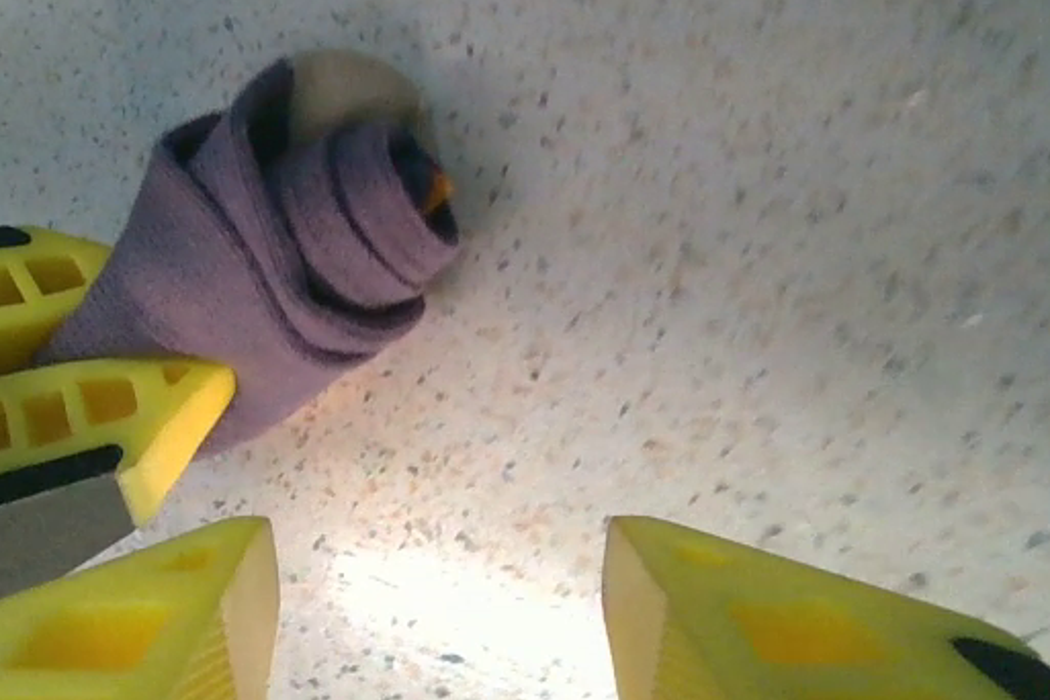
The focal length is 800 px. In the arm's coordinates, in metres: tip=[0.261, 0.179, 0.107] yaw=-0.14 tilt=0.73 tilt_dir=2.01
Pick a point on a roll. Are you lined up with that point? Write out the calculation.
Roll: at (293, 244)
Going straight down, the gripper lands at: (627, 469)
Error right in the image ≈ -0.049 m
Error up in the image ≈ 0.047 m
Image right, in the arm's axes = (cos(yaw), sin(yaw)) = (cos(-0.14), sin(-0.14)) = (0.990, -0.140)
Image up, in the arm's axes = (-sin(yaw), cos(yaw)) = (0.140, 0.990)
Move = error right × image right + error up × image up = -0.049 × (0.990, -0.140) + 0.047 × (0.140, 0.990) = (-0.042, 0.053) m
New position = tip + move = (0.261, 0.179) + (-0.042, 0.053) = (0.219, 0.232) m
Distance to move = √((-0.042)² + 0.053²) = 0.068 m
Lined up (within 0.02 m)? 0.068 ≥ 0.02, so no
